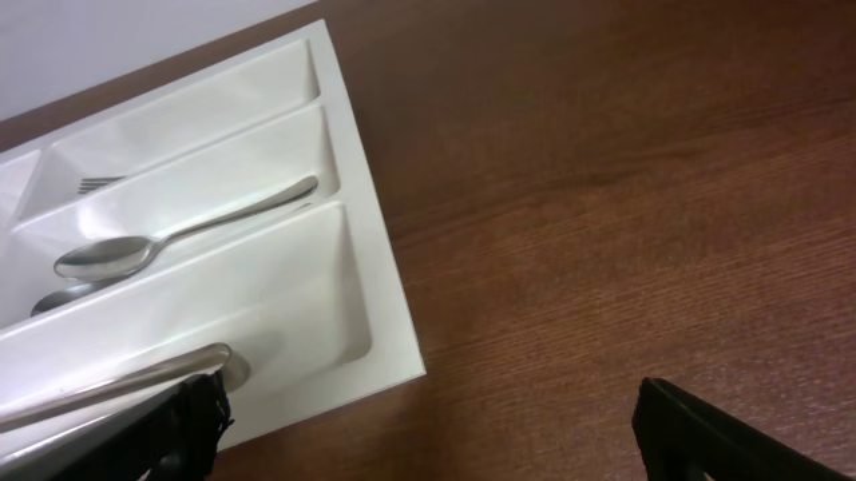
How much further along its pointing direction must the tool tip go to reach the level of the spoon at x=114, y=258?
201 millimetres
Looking at the image, how far left or right of the fingertips is the spoon at x=114, y=258?
left by 223 millimetres
